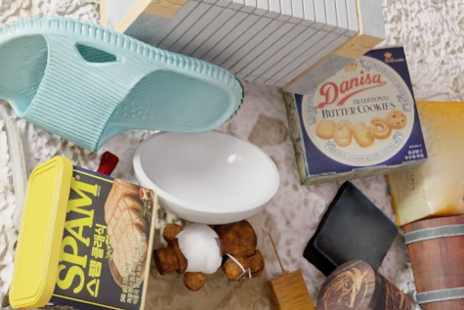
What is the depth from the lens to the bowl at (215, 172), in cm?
91.6
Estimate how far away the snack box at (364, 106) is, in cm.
103.8
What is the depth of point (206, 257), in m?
0.885
